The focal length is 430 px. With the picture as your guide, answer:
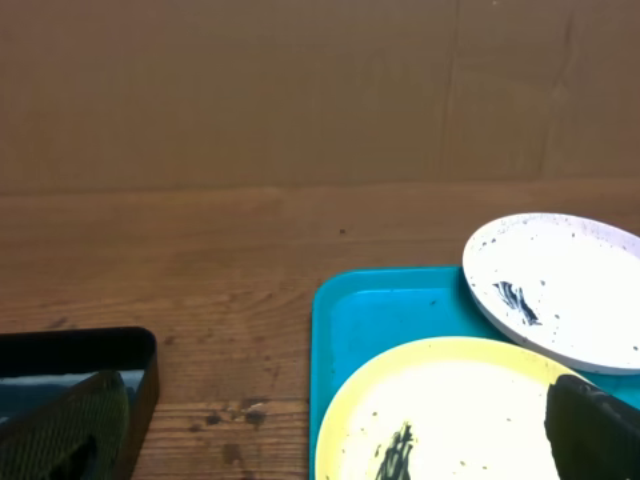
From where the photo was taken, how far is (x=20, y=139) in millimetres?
597

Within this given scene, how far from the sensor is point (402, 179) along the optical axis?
0.624 metres

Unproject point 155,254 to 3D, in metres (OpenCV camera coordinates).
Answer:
(-0.177, 0.015, 0.473)

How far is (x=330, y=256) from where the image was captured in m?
0.455

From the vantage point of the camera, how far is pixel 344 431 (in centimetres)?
26.2

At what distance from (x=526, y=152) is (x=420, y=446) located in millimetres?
489

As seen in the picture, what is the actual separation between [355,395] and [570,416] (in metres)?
0.205

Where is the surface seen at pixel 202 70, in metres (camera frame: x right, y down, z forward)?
(-0.149, -0.215, 0.554)

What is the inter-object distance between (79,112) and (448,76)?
487mm

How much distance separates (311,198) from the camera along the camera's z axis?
580 millimetres

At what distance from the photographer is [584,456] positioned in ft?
0.262

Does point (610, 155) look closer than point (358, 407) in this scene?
No

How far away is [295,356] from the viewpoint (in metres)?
0.333

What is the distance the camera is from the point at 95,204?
58.9 centimetres

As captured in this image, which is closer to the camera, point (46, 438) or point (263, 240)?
point (46, 438)

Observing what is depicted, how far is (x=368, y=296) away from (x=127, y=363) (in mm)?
199

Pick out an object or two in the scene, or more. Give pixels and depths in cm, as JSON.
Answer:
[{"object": "yellow-green plate", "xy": [455, 414], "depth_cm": 27.2}, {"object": "tray", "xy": [370, 314], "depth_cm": 36.7}, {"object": "white plate", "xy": [587, 288], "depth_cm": 36.7}]

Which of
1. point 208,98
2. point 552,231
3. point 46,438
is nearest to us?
point 46,438
